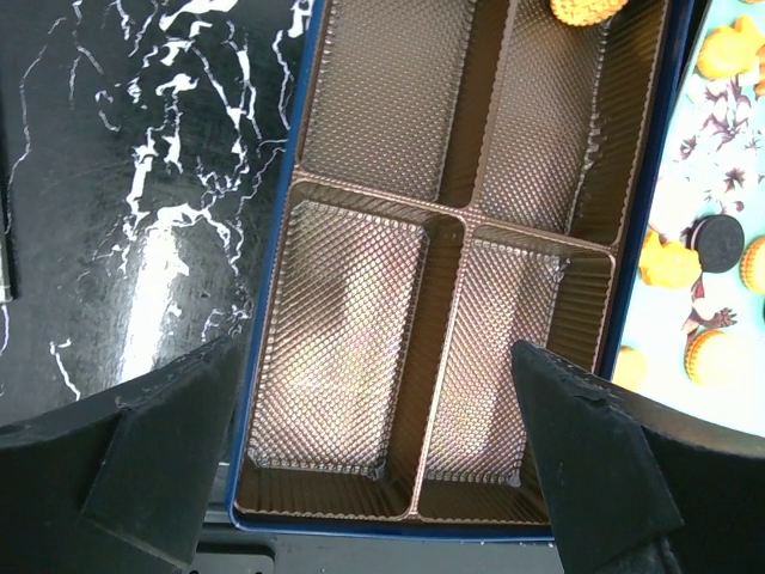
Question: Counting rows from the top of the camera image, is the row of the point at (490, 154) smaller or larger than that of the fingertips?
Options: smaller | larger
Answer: smaller

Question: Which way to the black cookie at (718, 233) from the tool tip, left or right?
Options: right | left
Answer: right

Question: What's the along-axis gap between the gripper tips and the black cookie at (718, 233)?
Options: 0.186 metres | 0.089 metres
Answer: 0.186 metres

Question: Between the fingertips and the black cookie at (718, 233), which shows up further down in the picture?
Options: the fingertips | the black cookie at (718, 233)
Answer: the fingertips

